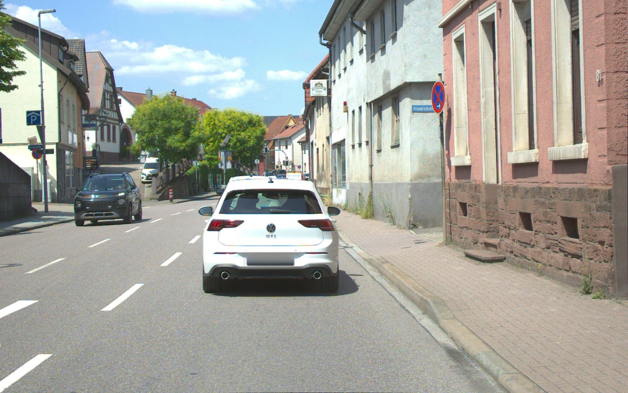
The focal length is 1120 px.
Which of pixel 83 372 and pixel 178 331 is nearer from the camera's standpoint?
pixel 83 372

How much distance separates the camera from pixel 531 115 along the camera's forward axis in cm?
1517

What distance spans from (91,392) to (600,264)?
6.11 m

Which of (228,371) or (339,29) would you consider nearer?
(228,371)

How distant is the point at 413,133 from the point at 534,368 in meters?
18.3

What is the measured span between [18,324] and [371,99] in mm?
25417

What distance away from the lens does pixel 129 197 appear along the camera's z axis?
116ft

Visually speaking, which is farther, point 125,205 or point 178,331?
point 125,205

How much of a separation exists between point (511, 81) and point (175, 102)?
63973mm

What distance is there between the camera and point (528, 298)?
12.2m

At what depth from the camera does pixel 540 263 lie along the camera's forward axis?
14498mm

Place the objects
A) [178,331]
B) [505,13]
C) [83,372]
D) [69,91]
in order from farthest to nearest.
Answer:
1. [69,91]
2. [505,13]
3. [178,331]
4. [83,372]

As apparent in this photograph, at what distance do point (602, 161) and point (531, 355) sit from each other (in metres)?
3.50

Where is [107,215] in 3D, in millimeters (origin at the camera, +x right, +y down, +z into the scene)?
(-6429, 732, 35164)

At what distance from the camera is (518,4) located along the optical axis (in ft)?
50.0

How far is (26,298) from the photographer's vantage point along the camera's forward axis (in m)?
13.7

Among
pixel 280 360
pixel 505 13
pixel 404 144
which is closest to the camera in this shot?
pixel 280 360

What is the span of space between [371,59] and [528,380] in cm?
2791

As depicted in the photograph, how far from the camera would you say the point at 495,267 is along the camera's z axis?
15.7 meters

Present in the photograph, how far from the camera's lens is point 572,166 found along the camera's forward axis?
42.3 feet

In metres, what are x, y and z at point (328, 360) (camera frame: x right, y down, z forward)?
(0.14, 1.38, 9.30)

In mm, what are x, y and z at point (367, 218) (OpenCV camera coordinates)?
(1597, 747, 32201)

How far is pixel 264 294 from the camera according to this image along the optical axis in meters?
14.0
